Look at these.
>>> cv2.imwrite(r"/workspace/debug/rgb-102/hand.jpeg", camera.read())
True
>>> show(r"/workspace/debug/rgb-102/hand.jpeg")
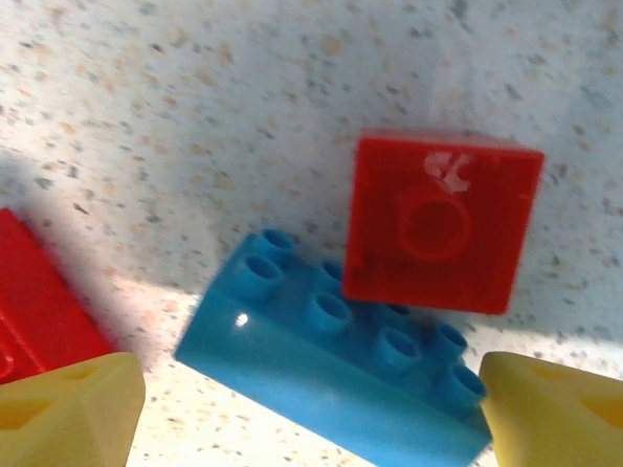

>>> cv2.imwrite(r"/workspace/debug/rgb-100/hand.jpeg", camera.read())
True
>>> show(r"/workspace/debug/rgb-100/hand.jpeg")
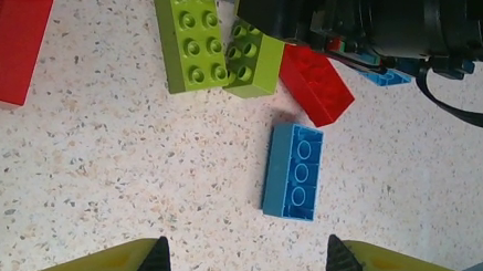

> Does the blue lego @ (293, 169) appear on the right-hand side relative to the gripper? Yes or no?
yes
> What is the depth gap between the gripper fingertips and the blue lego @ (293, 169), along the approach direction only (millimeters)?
177 millimetres.
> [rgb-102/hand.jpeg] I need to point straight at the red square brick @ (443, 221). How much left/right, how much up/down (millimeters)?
Move the gripper 24 millimetres to the right and 39 millimetres up.
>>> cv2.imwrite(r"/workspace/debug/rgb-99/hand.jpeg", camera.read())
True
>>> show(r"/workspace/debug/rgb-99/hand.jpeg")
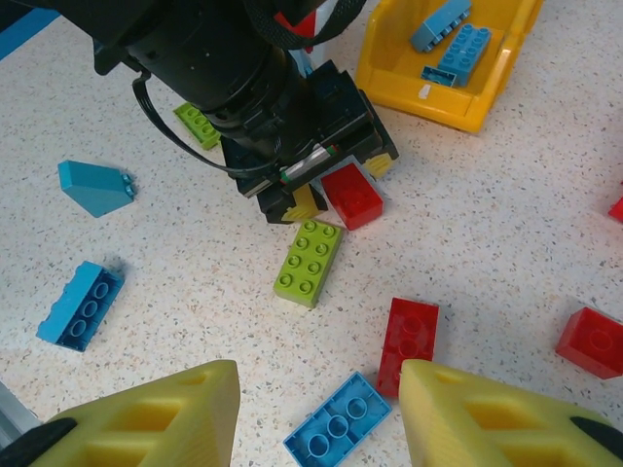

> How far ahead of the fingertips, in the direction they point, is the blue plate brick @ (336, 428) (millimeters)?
About 90 millimetres, forward only.
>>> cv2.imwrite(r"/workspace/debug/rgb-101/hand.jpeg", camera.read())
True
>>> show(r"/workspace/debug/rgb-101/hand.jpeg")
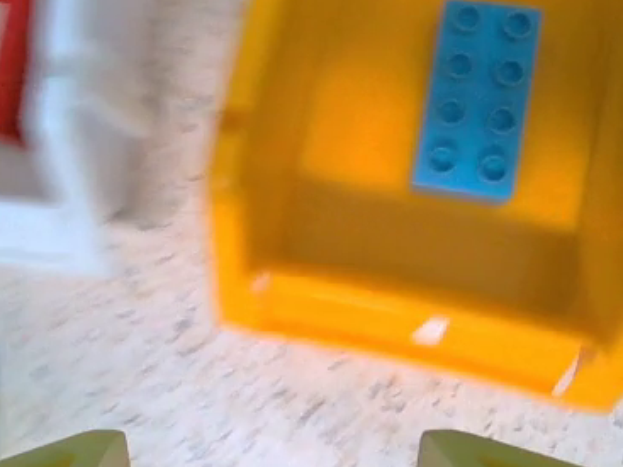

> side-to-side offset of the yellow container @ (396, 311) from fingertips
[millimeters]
Best guess: 36 millimetres to the right.
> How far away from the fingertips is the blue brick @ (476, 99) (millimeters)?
156 millimetres from the fingertips.
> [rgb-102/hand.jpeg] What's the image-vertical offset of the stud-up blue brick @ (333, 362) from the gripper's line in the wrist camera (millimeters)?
Offset is 14 millimetres up.
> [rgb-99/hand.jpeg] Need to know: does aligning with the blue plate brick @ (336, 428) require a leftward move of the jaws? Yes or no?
no
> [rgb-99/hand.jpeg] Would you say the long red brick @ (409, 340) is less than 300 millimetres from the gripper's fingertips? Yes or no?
yes
